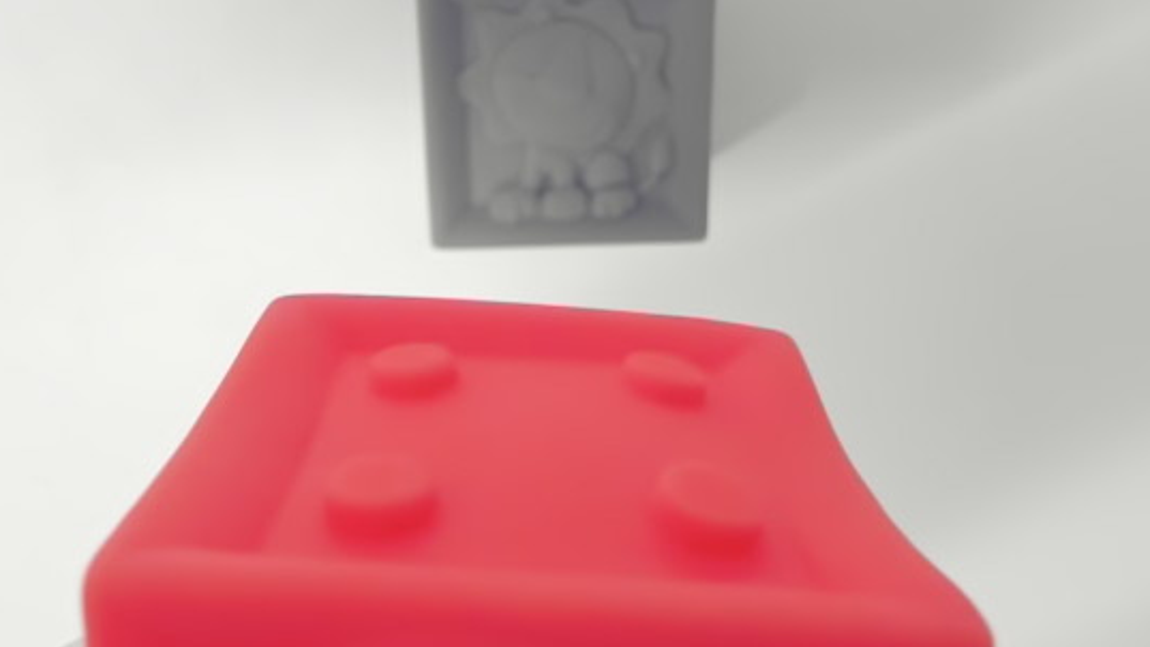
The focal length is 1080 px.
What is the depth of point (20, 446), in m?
0.282
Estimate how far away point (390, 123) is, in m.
0.256
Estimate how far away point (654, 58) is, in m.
0.201
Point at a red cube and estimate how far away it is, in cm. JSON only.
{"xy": [463, 549], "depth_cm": 7.0}
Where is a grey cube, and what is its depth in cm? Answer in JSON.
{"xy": [568, 63], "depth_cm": 20.1}
